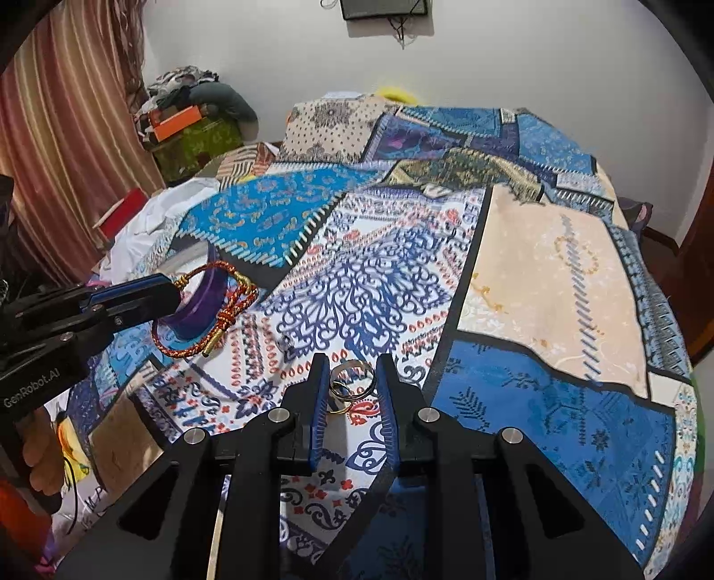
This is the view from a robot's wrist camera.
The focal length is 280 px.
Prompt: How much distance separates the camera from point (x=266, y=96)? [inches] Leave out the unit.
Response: 50.7

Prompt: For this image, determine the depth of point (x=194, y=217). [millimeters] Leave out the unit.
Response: 341

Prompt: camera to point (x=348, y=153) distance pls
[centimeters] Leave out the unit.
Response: 51.4

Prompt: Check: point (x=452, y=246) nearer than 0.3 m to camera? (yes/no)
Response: yes

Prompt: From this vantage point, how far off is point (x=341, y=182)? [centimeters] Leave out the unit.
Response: 38.7

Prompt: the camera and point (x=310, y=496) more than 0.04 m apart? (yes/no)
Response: yes

